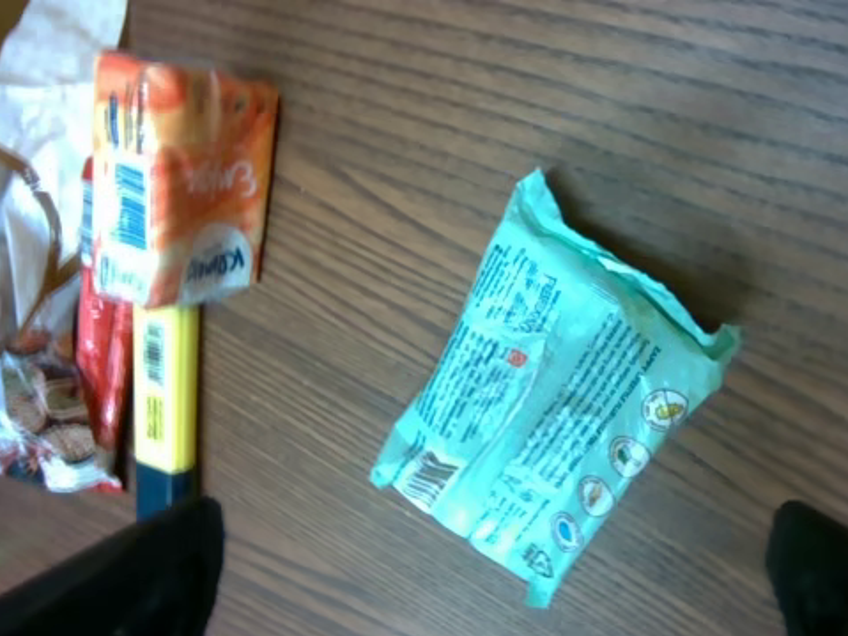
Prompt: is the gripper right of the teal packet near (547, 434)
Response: Nope

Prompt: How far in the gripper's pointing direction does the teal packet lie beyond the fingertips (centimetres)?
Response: 7.2 cm

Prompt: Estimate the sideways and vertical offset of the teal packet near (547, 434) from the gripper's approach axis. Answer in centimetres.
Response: Right by 1.4 cm and down by 3.4 cm

